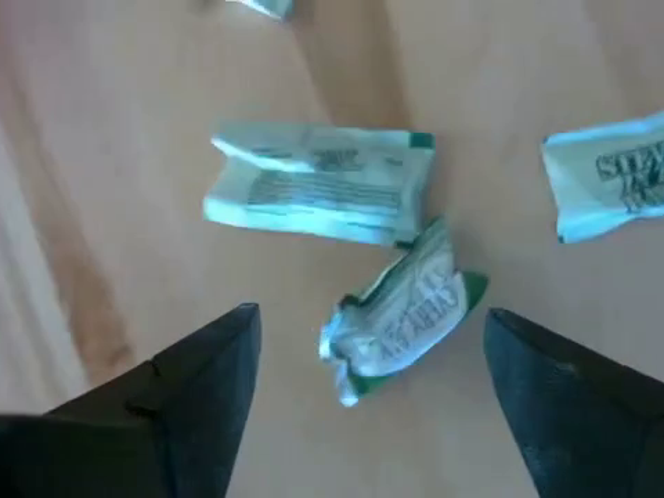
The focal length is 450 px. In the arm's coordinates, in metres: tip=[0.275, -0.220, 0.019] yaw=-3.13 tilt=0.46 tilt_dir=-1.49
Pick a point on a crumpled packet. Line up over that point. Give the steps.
Crumpled packet: at (404, 311)
Where the gripper would land: (379, 328)
Error right in the picture: about 0.007 m
Error up in the picture: about 0.004 m
Picture right, in the arm's axes = (cos(yaw), sin(yaw)) = (cos(-3.13), sin(-3.13)) = (-1.000, -0.012)
Picture up, in the arm's axes = (-sin(yaw), cos(yaw)) = (0.012, -1.000)
Move = error right * picture right + error up * picture up = 0.007 * (-1.000, -0.012) + 0.004 * (0.012, -1.000) = (-0.007, -0.004) m
Goal = tip + move = (0.275, -0.220) + (-0.007, -0.004) = (0.268, -0.224) m
Length of the move = sqrt((-0.007)^2 + (-0.004)^2) = 0.008 m
Lined up to begin with (within 0.02 m)? 0.008 < 0.02, so yes
